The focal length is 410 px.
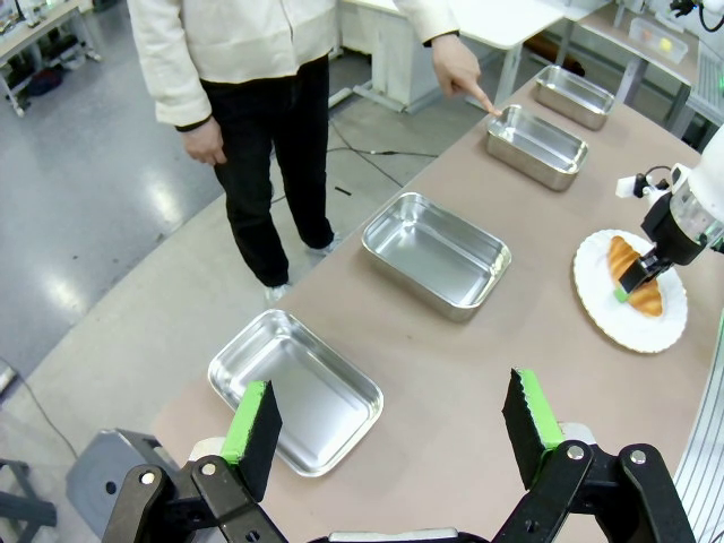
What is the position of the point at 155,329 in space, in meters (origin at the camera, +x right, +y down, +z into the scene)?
(-0.851, 0.215, 1.540)

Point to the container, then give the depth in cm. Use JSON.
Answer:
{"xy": [535, 143], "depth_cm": 73.0}

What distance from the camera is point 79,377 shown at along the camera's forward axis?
4.638 feet

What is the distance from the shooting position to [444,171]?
0.687 m

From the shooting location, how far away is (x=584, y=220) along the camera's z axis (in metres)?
0.628

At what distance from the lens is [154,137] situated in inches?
86.75

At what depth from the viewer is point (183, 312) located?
5.184 feet

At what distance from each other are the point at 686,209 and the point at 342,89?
2255 millimetres

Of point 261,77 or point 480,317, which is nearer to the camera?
point 480,317

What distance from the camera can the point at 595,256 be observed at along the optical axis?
574 millimetres

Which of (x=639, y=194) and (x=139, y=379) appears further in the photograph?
(x=139, y=379)

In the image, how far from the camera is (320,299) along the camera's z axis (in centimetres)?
55.3

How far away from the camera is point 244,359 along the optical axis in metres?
0.472

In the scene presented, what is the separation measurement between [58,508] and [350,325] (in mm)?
1562

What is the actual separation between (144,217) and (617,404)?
2069mm

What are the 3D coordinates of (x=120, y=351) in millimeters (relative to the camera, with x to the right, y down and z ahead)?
(-1003, 306, 1485)

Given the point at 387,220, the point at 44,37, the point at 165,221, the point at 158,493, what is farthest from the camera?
the point at 44,37

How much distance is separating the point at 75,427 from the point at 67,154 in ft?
6.222
